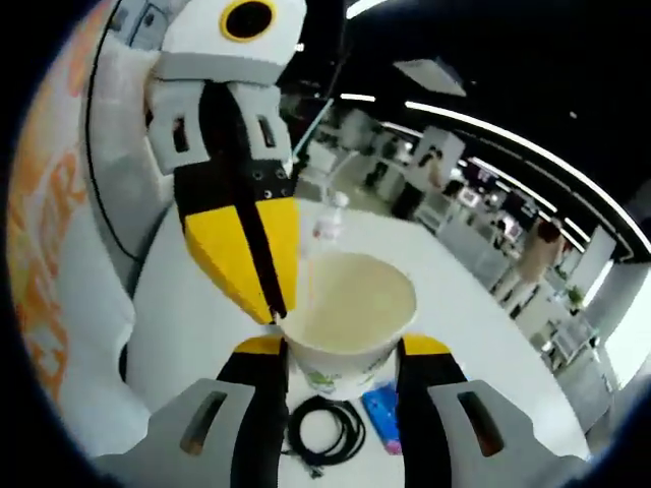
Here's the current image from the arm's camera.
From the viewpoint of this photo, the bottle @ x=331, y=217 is 45.5cm away.
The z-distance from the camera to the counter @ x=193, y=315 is 26.8cm.
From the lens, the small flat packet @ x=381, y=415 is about 23.6cm away.
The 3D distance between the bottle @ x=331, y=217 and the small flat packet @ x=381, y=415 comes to 38.8cm.
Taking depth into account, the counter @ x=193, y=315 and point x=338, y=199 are 35.0cm apart.
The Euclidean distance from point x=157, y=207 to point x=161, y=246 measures 13.3cm.
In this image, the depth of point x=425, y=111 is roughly 387.9cm.
